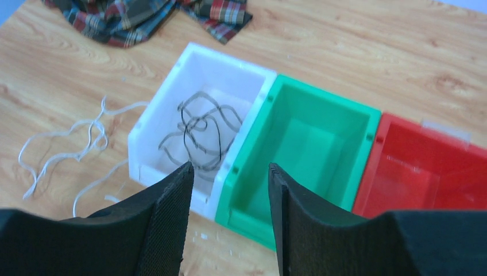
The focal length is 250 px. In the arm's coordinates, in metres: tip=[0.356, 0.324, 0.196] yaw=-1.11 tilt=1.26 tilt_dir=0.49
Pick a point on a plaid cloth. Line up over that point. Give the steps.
Plaid cloth: pixel (120, 22)
Spot straight below the gripper: (246, 205)
Gap right in the picture ≈ -0.200 m
Gap up in the picture ≈ 0.281 m
Picture right, in the arm's axes = (cos(yaw), sin(yaw)) = (cos(-1.11), sin(-1.11)) = (0.445, -0.896)
Picture up, in the arm's axes = (-sin(yaw), cos(yaw)) = (0.896, 0.445)
Move = gap right × picture right + gap up × picture up = -0.200 × (0.445, -0.896) + 0.281 × (0.896, 0.445) = (0.163, 0.304) m
Goal = tip + move = (0.356, 0.324) + (0.163, 0.304) = (0.519, 0.628) m
Length of the move = √(0.163² + 0.304²) = 0.345 m
Lined up before the move (within 0.02 m)? 0.345 ≥ 0.02, so no
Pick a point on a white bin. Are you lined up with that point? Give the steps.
White bin: pixel (208, 72)
Spot straight below the gripper: (246, 205)
Gap right in the picture ≈ -0.049 m
Gap up in the picture ≈ 0.172 m
Picture right, in the arm's axes = (cos(yaw), sin(yaw)) = (cos(-1.11), sin(-1.11)) = (0.445, -0.896)
Picture up, in the arm's axes = (-sin(yaw), cos(yaw)) = (0.896, 0.445)
Move = gap right × picture right + gap up × picture up = -0.049 × (0.445, -0.896) + 0.172 × (0.896, 0.445) = (0.132, 0.120) m
Goal = tip + move = (0.356, 0.324) + (0.132, 0.120) = (0.488, 0.444) m
Length of the move = √(0.132² + 0.120²) = 0.178 m
Lined up (within 0.02 m)? 0.178 ≥ 0.02, so no
